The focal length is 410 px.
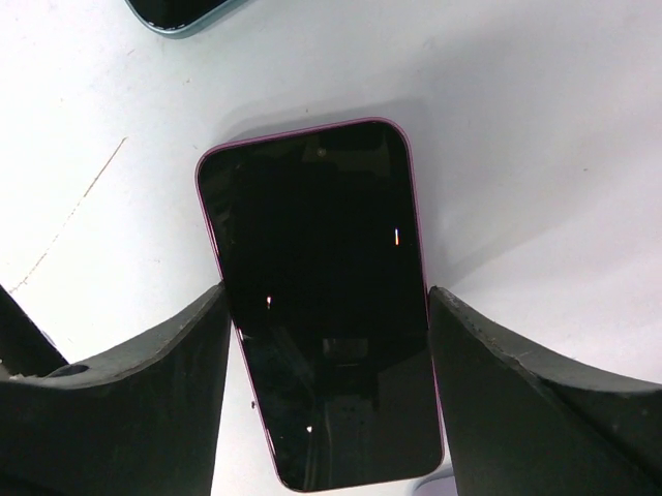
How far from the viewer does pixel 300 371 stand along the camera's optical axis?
152 mm

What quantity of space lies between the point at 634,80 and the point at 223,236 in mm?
147

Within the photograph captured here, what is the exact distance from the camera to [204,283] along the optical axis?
0.151 metres

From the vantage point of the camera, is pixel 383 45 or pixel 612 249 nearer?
pixel 383 45

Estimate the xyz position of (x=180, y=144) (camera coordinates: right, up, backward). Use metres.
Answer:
(-0.053, 0.036, -0.136)

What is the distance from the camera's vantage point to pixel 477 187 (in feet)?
0.469

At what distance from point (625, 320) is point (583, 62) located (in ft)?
0.326

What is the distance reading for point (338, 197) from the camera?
0.432ft

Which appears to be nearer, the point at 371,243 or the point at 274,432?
the point at 371,243

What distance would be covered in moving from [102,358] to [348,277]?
0.078 meters

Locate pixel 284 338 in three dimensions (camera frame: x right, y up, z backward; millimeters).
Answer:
(-18, -32, -147)

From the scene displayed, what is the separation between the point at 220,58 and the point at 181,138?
0.029 meters

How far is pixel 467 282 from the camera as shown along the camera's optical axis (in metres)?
0.153

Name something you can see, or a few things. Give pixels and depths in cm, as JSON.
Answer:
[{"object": "phone", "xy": [309, 208], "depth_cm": 13.2}]

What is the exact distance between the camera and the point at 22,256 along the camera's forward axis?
0.146 meters

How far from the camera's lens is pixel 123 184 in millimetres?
140

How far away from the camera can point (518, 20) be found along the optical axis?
12.8cm

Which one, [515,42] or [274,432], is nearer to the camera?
[515,42]
